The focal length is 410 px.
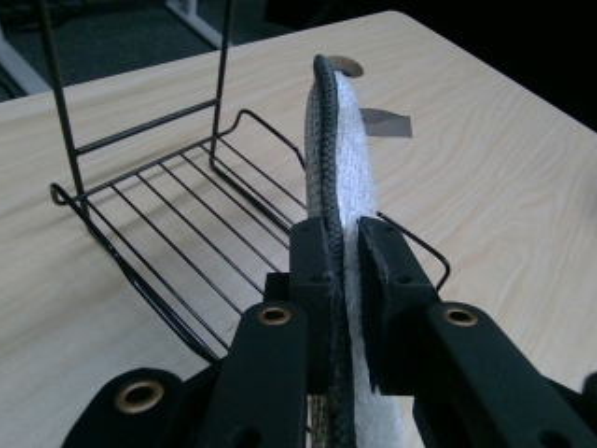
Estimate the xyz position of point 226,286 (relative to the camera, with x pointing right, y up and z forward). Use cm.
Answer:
(-4.6, -4.0, 26.3)

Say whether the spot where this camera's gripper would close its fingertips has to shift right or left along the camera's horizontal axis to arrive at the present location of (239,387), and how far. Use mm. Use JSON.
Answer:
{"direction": "left", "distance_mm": 20}

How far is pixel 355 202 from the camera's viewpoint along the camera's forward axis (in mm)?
125

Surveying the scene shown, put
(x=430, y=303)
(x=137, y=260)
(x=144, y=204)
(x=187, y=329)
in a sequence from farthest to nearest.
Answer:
1. (x=144, y=204)
2. (x=137, y=260)
3. (x=187, y=329)
4. (x=430, y=303)

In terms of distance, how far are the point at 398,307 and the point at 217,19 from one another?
1.980 metres

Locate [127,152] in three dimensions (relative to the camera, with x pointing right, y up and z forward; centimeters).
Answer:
(-13.2, 5.6, 31.3)

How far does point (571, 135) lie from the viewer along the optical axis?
0.532 metres

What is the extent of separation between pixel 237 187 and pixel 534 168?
1.135 feet

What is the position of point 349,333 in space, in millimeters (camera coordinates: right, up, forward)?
(12, -25, 93)

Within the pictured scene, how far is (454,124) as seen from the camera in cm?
46.8

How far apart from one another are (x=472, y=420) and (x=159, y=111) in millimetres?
354

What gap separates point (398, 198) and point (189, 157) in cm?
18.3

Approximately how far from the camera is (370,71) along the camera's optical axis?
0.495 metres

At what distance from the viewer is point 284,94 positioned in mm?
417

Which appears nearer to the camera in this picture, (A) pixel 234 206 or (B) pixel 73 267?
(B) pixel 73 267

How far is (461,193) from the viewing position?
0.390m

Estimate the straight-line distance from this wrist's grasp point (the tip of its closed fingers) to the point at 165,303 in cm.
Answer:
16.6

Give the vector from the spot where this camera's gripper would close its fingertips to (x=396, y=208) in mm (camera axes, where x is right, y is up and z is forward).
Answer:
(73, 20, 239)

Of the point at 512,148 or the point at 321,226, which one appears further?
the point at 512,148

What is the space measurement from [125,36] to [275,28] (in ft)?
2.063

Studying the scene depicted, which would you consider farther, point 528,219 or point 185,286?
point 528,219

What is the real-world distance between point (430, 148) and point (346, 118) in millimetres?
307

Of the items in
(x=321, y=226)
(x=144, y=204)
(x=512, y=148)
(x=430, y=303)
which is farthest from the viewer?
(x=512, y=148)

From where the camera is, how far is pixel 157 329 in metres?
0.234

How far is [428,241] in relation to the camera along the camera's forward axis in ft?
1.095

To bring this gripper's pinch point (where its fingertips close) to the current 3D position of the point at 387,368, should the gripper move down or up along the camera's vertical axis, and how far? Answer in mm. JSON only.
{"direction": "down", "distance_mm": 23}

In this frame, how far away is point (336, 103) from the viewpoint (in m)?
0.143
